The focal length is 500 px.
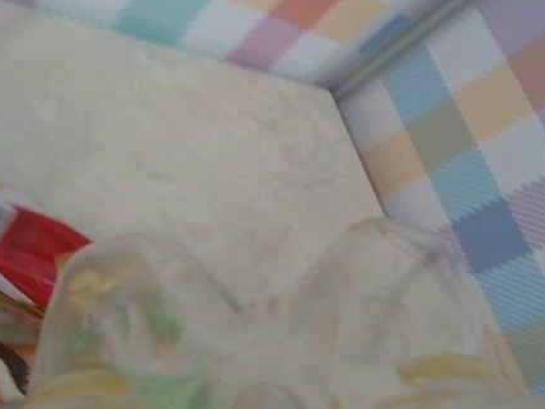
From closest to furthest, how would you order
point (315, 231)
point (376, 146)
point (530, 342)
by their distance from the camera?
point (315, 231), point (530, 342), point (376, 146)

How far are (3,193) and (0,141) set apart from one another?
0.111 meters

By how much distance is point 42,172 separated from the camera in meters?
0.412

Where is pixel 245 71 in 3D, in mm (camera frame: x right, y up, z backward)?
(-37, 184, -705)

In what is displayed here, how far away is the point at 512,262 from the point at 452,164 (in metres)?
0.170

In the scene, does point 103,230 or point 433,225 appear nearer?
point 103,230

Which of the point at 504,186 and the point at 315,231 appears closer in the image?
the point at 315,231

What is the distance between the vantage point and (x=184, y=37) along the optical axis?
24.82 inches

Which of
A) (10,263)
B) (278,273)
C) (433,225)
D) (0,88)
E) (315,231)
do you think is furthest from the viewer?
(433,225)

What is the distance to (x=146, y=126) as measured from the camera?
0.521 metres

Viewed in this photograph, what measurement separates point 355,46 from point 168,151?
410 millimetres

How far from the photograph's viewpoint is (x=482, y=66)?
2.430 feet

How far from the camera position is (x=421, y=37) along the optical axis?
782mm

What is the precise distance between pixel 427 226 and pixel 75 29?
569 millimetres

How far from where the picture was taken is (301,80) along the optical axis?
82.3 centimetres

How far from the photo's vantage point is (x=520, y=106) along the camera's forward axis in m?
0.706

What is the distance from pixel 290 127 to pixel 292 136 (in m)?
0.015

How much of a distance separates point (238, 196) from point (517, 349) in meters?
0.465

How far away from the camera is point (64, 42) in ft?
1.631

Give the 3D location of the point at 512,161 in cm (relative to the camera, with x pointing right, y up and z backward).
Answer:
(34.2, 6.0, -71.2)

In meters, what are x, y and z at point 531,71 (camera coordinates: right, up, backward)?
(0.358, 0.183, -0.696)

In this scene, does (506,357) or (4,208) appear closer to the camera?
(4,208)

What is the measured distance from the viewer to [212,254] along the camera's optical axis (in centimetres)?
50.1
